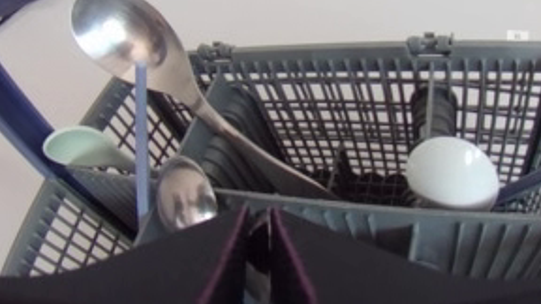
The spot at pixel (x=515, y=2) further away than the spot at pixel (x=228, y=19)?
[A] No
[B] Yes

[A] No

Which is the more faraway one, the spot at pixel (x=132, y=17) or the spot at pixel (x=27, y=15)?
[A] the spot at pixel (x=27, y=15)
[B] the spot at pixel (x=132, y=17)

[A] the spot at pixel (x=27, y=15)

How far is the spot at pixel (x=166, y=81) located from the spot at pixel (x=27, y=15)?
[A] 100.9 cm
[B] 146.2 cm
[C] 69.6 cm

[C] 69.6 cm

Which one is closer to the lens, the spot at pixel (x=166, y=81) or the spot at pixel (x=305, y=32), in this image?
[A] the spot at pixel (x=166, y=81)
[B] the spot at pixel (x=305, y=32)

[A] the spot at pixel (x=166, y=81)

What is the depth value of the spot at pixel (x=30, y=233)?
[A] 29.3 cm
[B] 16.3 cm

[B] 16.3 cm

